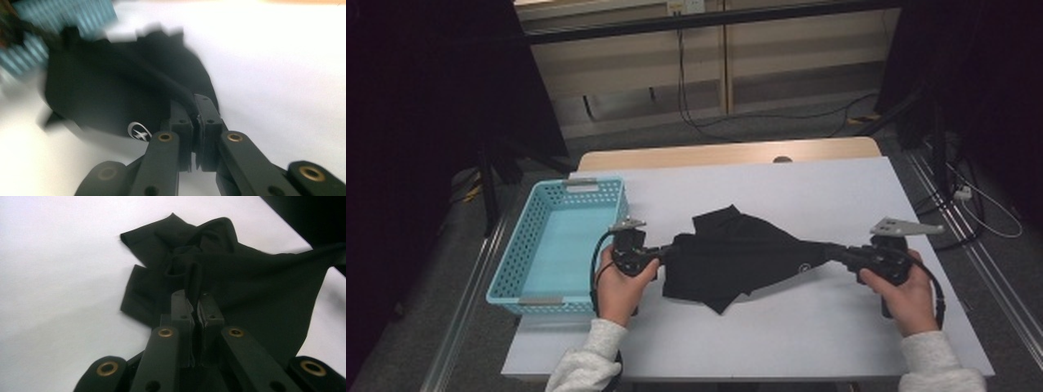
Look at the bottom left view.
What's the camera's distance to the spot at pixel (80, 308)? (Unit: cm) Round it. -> 14 cm
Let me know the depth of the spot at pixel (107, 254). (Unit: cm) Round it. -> 18 cm
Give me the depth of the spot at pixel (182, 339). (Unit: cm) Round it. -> 8 cm
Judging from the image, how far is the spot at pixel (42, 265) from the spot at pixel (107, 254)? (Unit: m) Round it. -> 0.05 m
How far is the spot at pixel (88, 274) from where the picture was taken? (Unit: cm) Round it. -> 16 cm
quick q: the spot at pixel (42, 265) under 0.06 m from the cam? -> no
